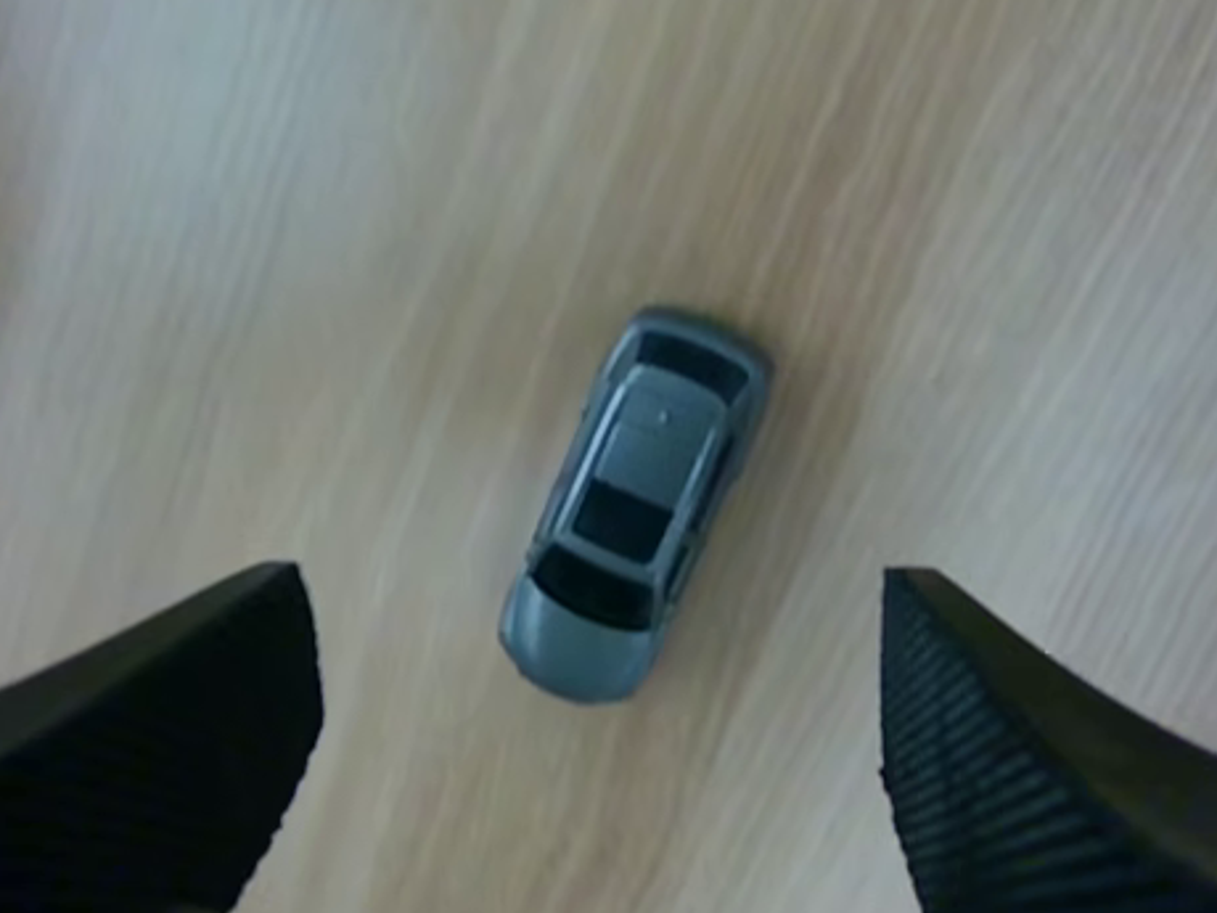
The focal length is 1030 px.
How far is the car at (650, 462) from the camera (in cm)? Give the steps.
Real size: about 6.6 cm
Edge pixels: (548, 688), (713, 324)
Size in pixels = sqrt((713 - 548)^2 + (688 - 324)^2) = 400 px
Distance = focal length * real size / size in pixels = 1030 * 6.6 / 400 = 17.0 cm
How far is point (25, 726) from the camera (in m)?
0.070
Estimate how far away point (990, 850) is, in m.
0.082
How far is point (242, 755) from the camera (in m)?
0.096
